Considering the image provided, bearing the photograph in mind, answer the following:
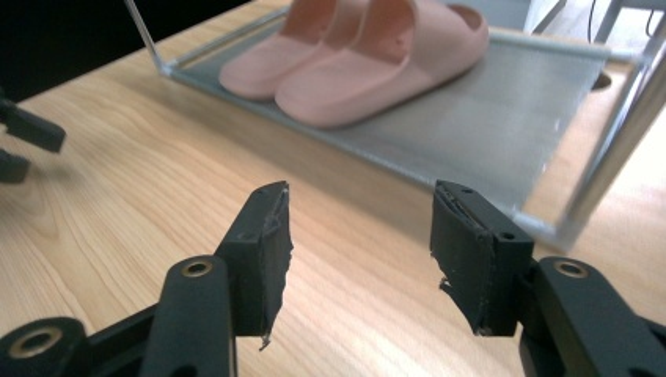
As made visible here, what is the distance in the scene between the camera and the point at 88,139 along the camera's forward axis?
1.190 feet

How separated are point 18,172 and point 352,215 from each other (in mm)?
248

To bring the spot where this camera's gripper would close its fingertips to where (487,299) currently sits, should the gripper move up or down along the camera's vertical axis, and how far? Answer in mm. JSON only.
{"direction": "down", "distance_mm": 17}

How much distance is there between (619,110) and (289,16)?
0.35 m

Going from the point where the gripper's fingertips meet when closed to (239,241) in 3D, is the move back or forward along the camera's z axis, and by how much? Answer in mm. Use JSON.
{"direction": "back", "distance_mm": 42}

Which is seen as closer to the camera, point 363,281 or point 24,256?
point 363,281

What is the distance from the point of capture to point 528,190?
23.7cm

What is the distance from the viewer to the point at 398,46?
372 mm

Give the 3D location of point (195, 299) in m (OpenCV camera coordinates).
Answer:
(-0.023, 0.019, 0.058)

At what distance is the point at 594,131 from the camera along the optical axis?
0.27 meters

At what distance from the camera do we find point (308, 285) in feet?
0.69

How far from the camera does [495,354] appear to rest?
0.17 metres

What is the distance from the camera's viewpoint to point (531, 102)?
0.31m

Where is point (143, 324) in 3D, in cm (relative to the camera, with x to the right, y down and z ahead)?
(-3.5, 2.5, 6.3)

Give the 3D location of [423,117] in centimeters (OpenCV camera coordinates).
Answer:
(8.3, -6.5, 31.2)

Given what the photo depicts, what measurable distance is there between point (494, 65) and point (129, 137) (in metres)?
0.39

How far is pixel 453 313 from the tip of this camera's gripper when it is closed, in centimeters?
11.3

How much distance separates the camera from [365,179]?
0.878 ft

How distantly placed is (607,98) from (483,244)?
0.32m

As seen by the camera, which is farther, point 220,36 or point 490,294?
point 220,36

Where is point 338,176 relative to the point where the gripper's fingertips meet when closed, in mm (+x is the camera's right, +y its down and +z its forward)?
(-4, -16, 162)

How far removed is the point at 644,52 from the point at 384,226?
1.047 ft

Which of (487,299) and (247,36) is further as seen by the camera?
(247,36)

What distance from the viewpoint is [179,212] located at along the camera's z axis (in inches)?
10.54

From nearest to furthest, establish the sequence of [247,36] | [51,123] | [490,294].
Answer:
[490,294] → [51,123] → [247,36]

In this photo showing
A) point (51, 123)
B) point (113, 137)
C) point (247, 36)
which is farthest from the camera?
point (247, 36)

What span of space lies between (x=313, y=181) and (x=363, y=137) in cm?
6.5
